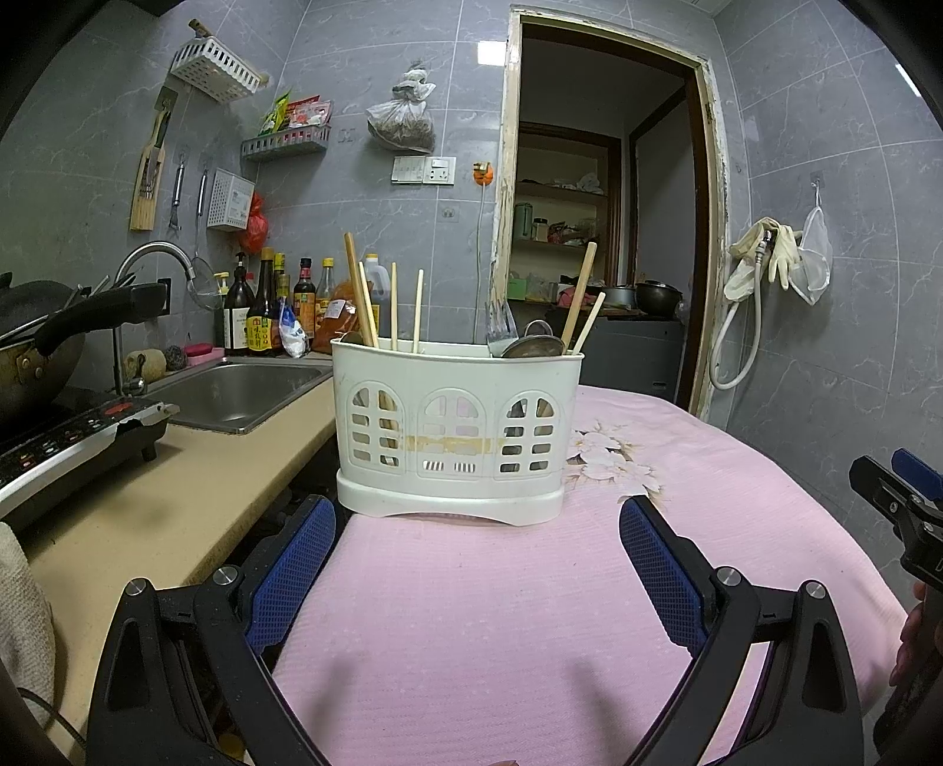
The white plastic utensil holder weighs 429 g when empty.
<question>Camera distance of the object @ x=498, y=327, in centimeters?</question>
<answer>Looks like 29.9 cm.</answer>
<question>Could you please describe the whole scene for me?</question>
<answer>This is a small kitchen with grey tiled walls, a counter with a sink and bottles on the left, and a table covered with a pink cloth. A white plastic holder with utensils stands on the table between the black and blue jaws of a gripper. Behind it, a doorway leads to another room with shelves.</answer>
<question>check: width of the white plastic utensil holder @ x=457, y=427 < 40 cm? Reply YES or NO.</question>
<answer>YES</answer>
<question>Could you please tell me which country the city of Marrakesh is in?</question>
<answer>Marrakesh is in Morocco.</answer>
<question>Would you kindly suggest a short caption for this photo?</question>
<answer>Gripper facing a utensil holder in a tiled kitchen</answer>
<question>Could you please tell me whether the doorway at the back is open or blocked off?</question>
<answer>The doorway is open, and shelves can be seen in the room beyond it.</answer>
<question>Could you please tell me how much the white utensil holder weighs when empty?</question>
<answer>429 g</answer>
